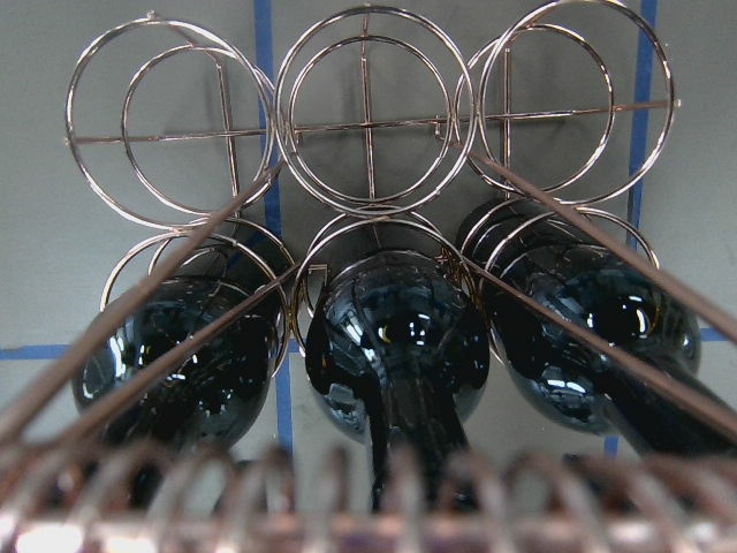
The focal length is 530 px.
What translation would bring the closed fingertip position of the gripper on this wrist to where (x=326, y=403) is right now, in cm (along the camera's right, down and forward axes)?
(-2.9, -1.1, 3.9)

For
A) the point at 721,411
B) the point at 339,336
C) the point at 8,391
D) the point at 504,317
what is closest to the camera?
the point at 721,411

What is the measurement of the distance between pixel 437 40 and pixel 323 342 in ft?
0.713

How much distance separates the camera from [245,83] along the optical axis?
0.327 meters

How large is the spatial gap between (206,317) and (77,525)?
89 millimetres

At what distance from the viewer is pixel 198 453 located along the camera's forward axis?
0.543ft

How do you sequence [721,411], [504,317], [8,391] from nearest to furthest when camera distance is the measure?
[721,411] → [504,317] → [8,391]

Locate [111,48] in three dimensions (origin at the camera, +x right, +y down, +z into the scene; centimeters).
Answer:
(-16.0, -13.6, 32.0)

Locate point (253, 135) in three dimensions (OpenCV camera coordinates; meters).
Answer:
(-0.076, -0.086, 0.333)

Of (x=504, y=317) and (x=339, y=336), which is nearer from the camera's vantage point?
(x=339, y=336)

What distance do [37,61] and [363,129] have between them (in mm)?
202

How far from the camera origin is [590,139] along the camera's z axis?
1.115 ft

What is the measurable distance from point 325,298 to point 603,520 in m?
0.128

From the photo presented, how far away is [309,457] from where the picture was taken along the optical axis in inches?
15.19

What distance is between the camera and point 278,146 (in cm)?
33.3

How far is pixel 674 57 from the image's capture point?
1.085 feet

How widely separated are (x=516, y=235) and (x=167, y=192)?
0.726 feet

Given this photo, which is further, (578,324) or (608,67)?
(608,67)

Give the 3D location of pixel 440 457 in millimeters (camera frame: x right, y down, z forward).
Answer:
(15, 41, 119)

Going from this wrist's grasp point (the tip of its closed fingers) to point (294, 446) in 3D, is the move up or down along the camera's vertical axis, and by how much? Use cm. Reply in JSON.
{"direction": "down", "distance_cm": 6.5}

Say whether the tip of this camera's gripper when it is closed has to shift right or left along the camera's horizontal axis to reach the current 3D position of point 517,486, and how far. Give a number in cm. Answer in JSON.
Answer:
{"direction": "right", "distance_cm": 2.5}

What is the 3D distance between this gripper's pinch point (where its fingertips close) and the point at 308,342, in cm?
6.9

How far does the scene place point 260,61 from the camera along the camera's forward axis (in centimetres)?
32.4

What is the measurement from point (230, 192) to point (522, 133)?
190 mm

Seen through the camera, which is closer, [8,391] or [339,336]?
[339,336]

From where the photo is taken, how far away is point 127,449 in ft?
0.451

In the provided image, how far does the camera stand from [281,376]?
371 millimetres
